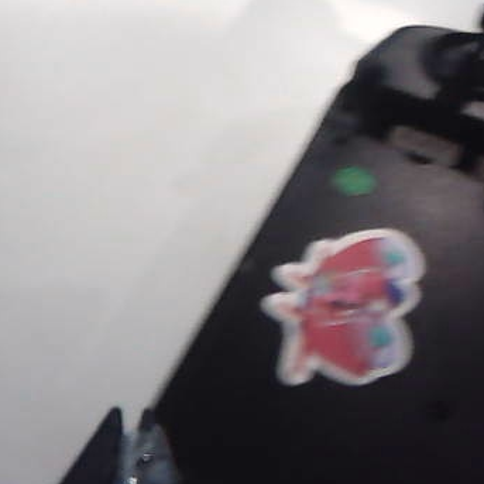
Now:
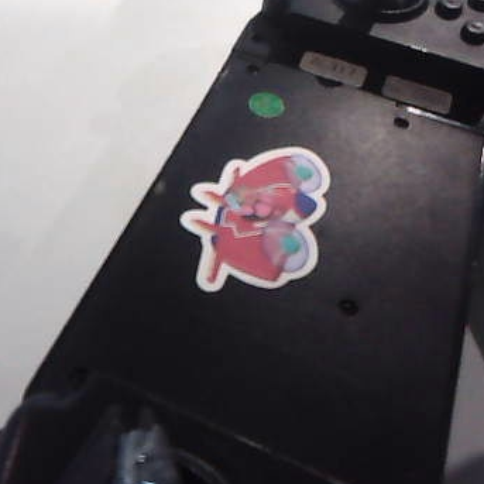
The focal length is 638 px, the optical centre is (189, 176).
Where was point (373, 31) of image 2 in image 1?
[469, 110]
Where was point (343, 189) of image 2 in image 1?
[434, 278]
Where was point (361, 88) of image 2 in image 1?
[454, 167]
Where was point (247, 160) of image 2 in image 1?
[335, 240]
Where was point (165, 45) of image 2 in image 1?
[251, 104]
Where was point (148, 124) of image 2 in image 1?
[232, 186]
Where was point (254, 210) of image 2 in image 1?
[341, 297]
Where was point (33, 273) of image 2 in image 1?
[114, 335]
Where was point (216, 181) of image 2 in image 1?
[302, 262]
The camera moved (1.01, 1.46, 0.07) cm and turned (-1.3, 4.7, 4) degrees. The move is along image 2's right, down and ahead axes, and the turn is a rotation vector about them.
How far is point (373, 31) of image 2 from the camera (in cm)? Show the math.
In image 1: (469, 110)
Lens distortion: small
Without the rotation = (469, 110) rotated by (1.3, -4.7, -4) degrees = (404, 81)
Disparity in y = 81 - 31 = 50 px
Pixels from centre = 81 - 176 = -95 px
Depth = (focal length * move down - pixels from centre * move ahead) / disparity = (638 * 1.46 - (-95) * 0.07) / 50 = (931.48 - (-6.65)) / 50 = 938.13 / 50 = 18.8 cm
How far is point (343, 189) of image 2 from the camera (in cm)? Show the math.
In image 1: (434, 278)
Lens distortion: small
Without the rotation = (434, 278) rotated by (1.3, -4.7, -4) degrees = (381, 246)
Disparity in y = 246 - 189 = 57 px
Pixels from centre = 246 - 176 = 70 px
Depth = (focal length * move down - pixels from centre * move ahead) / disparity = (638 * 1.46 - 70 * 0.07) / 57 = (931.48 - 4.9) / 57 = 926.58 / 57 = 16.3 cm
